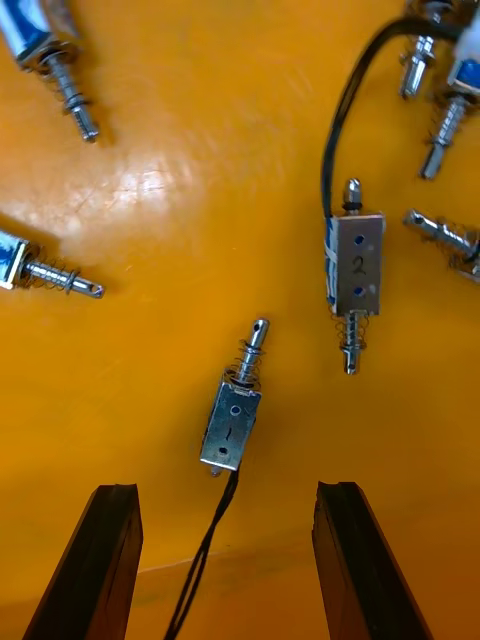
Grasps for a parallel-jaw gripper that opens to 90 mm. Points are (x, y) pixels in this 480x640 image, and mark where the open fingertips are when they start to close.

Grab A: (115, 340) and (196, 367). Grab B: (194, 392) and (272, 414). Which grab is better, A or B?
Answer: B

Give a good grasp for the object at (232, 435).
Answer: [[186, 373], [289, 401]]

